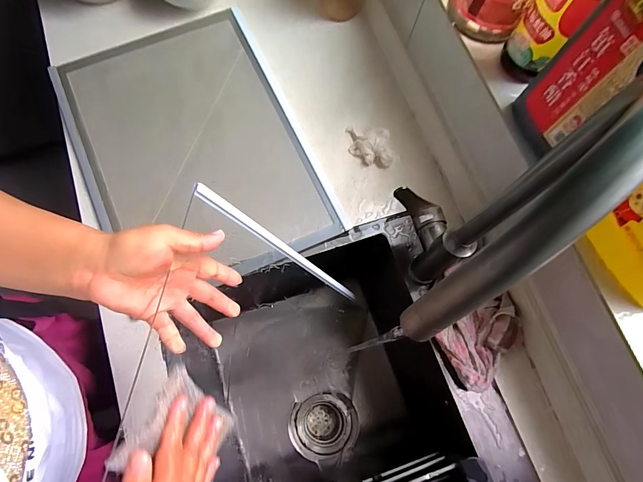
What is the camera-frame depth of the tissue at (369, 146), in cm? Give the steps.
Edge pixels: (348, 149), (391, 149)
Actual size parallel to the image plane ~ 7.1 cm
Apparent size = 391 - 348 = 43 px
Focal length ~ 350 px
Distance from the camera = focal length * actual size / apparent size = 350 * 7.1 / 43 = 57.8 cm
